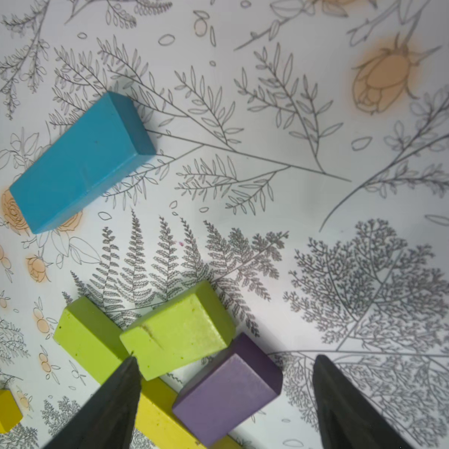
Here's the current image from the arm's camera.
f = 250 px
Prompt: How far off is the lime green block @ 177,330 from whoever took this picture, in cm?
Response: 12.5

Prompt: End effector frame, image vertical: up or down toward the purple block @ 229,392?
Response: down

Prompt: Approach-axis distance from fingertips to the purple block @ 229,392, please. I need it in cm.
Response: 1.6

Prompt: Which way, and how far, should the hand shift sideways to be centered on the lime green block @ 177,330, in cm? Count right as positive.
Response: -2.3

Prompt: If I wanted my jaws lined up with the purple block @ 229,392, how far would I slide sideways, in cm? Count right as positive.
Response: 0.3

